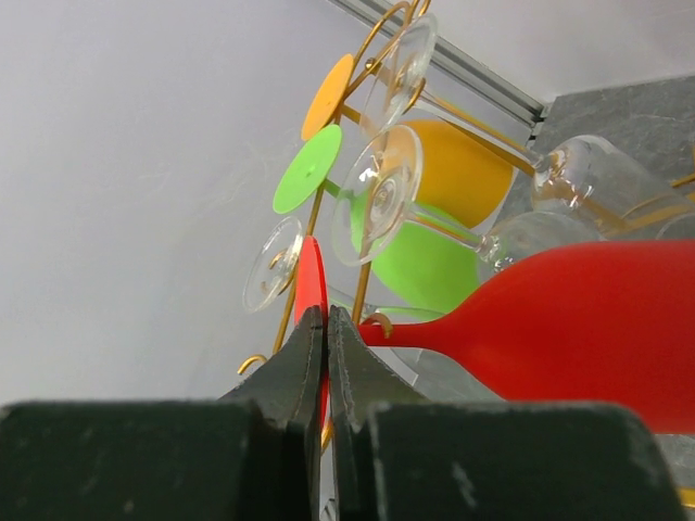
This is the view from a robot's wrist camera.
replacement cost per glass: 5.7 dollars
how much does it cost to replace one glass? it costs 5.7 dollars to replace one glass.
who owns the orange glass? can't tell from the photo
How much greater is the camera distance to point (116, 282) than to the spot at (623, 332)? Along the optical axis, point (116, 282) is offset behind the spot at (623, 332) by 18.1 inches.
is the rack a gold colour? yes, it's gold
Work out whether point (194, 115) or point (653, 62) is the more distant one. Between point (653, 62) and point (194, 115), the one that lies farther from the camera is point (194, 115).
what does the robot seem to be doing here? handling a wine glass on a rack
